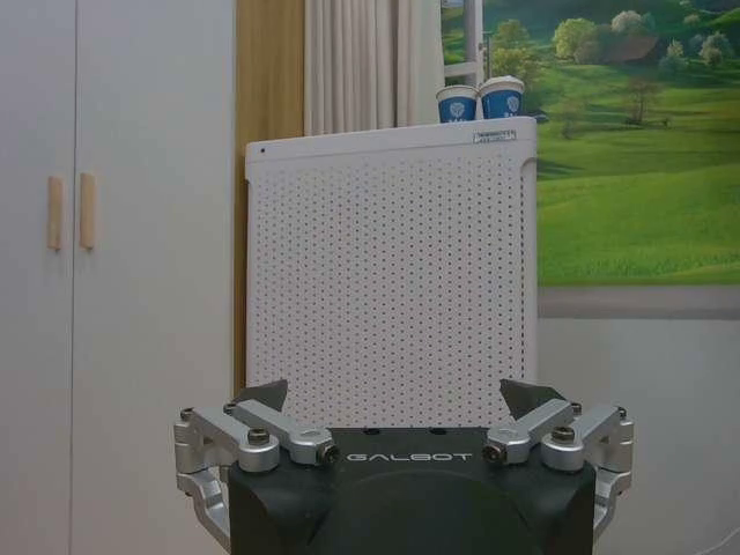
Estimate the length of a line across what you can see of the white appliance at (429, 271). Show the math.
Real size ≈ 51.8 cm
Edge pixels: (249, 273), (536, 271)
Apparent size = √((536 − 249)² + (273 − 271)²) = 287 px
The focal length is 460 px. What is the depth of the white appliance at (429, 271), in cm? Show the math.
Depth = focal length × real size ÷ apparent size = 460 × 51.8 ÷ 287 = 83.0 cm
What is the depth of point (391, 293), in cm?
80.1
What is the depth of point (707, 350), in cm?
108.7
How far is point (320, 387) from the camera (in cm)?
82.9
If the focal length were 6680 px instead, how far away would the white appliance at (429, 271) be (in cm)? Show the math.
Depth = focal length × real size ÷ apparent size = 6680 × 51.8 ÷ 287 = 1205.7 cm
